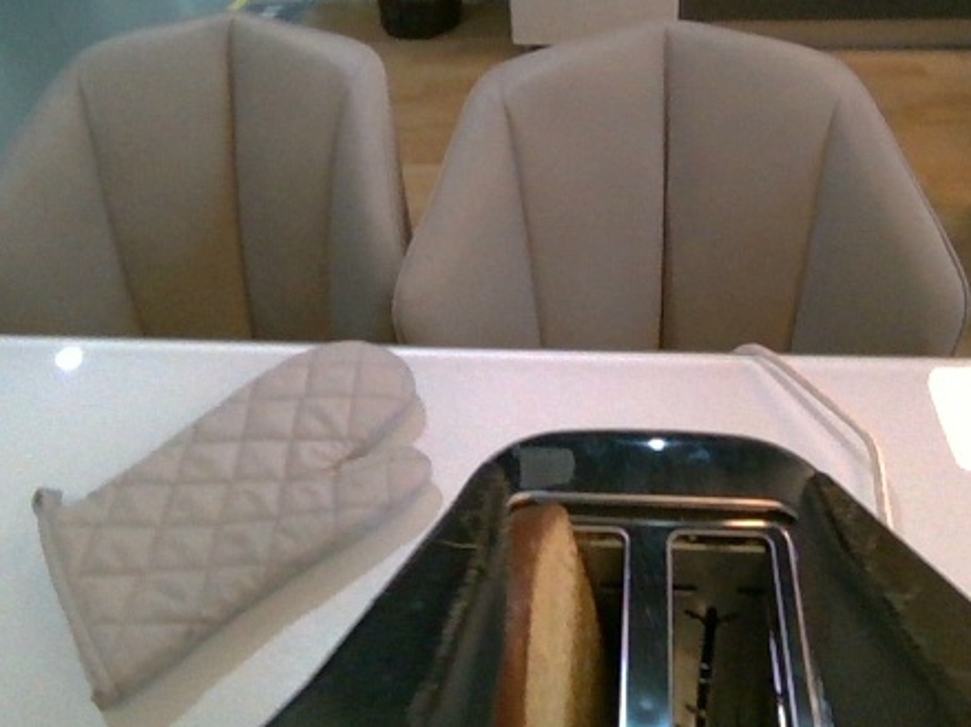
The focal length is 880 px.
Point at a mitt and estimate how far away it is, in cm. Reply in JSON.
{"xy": [224, 504], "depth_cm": 54.1}
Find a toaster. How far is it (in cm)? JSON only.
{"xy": [644, 462], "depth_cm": 35.2}
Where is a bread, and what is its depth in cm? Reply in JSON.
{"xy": [543, 666], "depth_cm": 25.3}
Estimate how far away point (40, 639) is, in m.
0.50
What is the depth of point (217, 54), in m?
0.89
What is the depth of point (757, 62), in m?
0.81
